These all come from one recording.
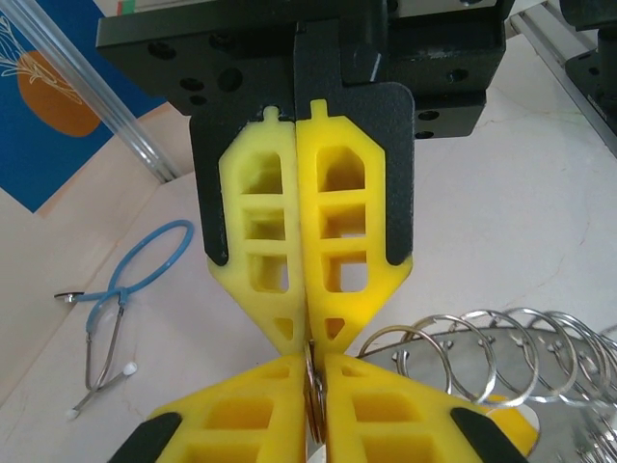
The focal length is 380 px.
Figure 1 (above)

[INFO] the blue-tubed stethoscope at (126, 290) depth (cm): 52.3
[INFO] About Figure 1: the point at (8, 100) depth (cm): 62.4
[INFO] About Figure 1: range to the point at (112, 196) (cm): 74.9
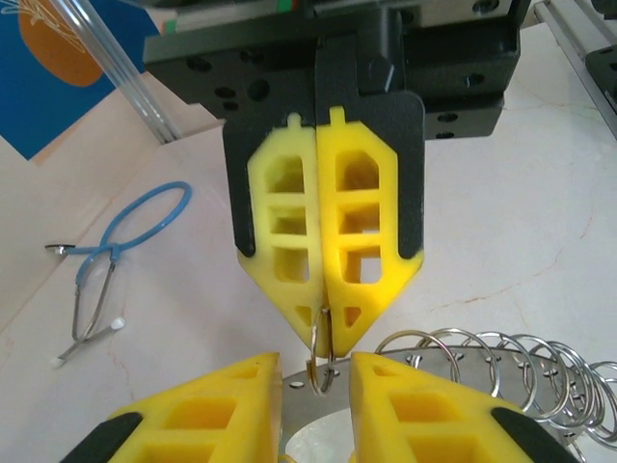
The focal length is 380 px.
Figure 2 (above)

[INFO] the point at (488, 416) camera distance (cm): 6.3
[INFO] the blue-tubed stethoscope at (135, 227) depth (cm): 56.1
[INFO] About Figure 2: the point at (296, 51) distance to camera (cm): 9.7
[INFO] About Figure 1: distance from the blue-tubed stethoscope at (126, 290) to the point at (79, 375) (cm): 12.0
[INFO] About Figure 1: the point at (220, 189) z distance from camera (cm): 9.3
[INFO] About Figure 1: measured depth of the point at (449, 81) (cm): 11.0
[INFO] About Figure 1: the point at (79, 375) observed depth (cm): 44.4
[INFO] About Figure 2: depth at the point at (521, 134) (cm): 35.7
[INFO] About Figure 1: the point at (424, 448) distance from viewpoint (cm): 5.9
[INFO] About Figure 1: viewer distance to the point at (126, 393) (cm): 38.0
